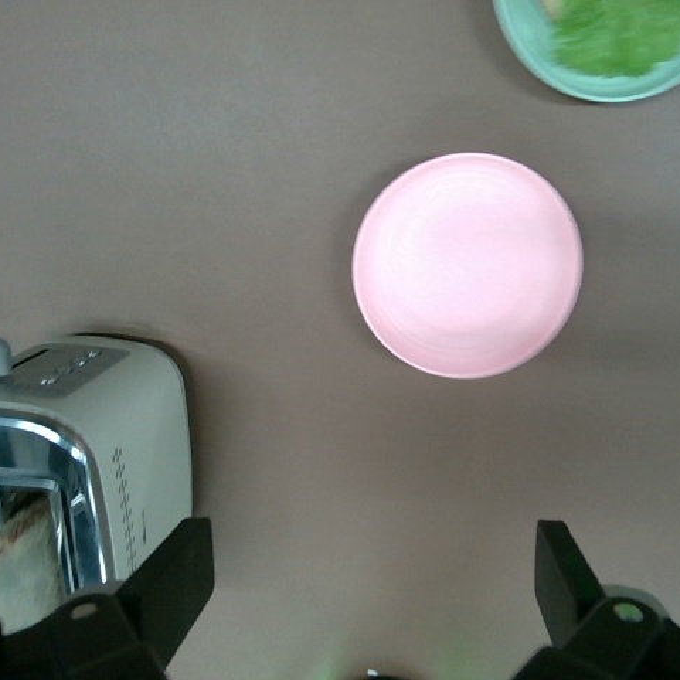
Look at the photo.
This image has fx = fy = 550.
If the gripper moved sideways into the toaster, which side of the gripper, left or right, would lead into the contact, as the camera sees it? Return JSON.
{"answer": "left"}
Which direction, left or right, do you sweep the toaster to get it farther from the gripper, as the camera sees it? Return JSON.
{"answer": "left"}
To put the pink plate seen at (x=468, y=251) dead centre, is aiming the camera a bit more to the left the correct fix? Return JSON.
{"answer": "no"}
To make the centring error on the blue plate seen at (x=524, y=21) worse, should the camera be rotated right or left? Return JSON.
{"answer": "left"}
